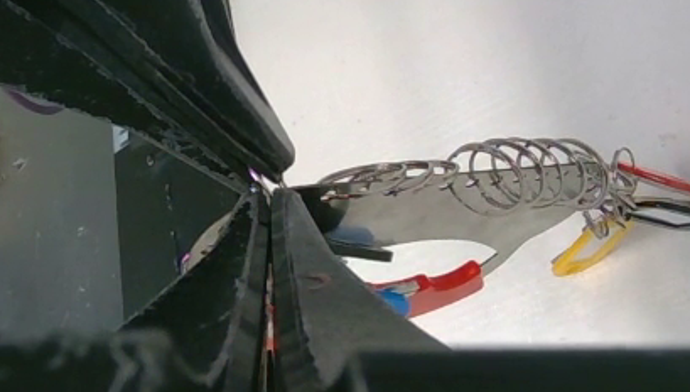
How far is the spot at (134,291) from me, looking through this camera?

~531 mm.

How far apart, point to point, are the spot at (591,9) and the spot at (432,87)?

~90 mm.

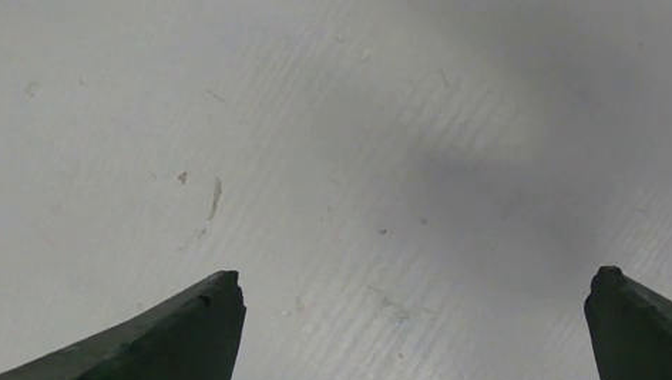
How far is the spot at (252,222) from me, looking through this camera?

~259 mm.

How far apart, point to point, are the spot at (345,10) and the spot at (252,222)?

~93 mm.

